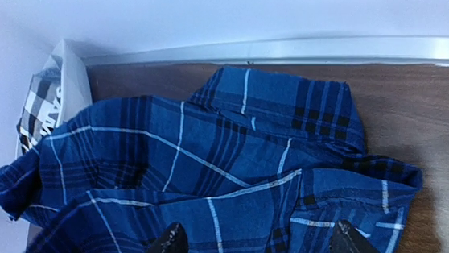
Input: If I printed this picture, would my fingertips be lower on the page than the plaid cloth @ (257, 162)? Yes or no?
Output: Yes
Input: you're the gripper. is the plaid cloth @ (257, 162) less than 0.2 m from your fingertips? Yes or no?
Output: Yes
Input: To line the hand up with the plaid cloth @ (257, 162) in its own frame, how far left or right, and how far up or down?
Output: Left: 0.001 m, down: 0.036 m
